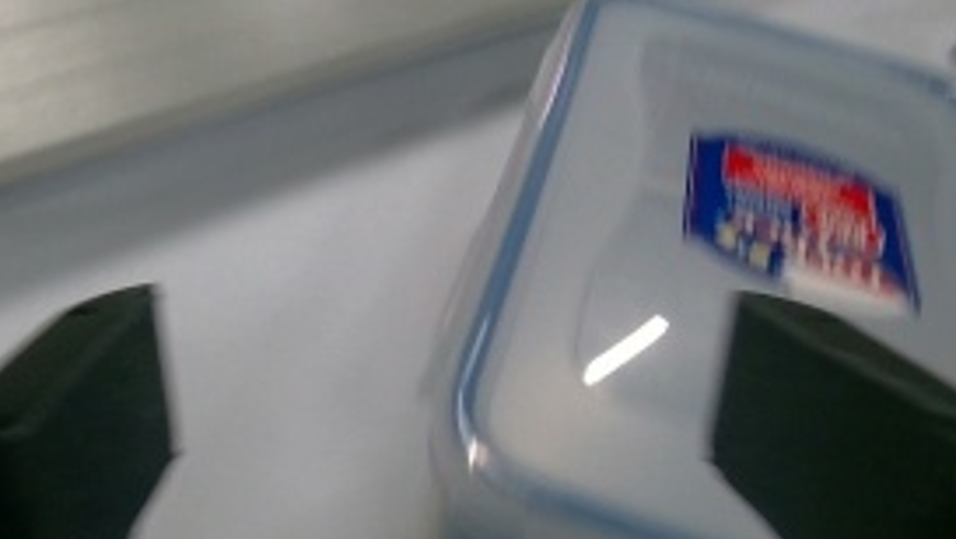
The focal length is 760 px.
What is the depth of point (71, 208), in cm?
23.8
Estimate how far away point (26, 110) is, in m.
0.24
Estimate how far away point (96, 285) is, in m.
0.22
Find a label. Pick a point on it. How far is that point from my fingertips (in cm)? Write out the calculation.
Where the fingertips would meet: at (461, 396), depth ≈ 11.2 cm
Label: at (793, 215), depth ≈ 17.4 cm
Forward = object depth - fingertip depth = 17.4 - 11.2 = 6.2 cm
Right of the fingertips ≈ 8.3 cm
Down from the fingertips ≈ -3.8 cm
Total distance = √(forward² + right² + down²) = √(6.2² + 8.3² + (-3.8)²) = 11.0 cm
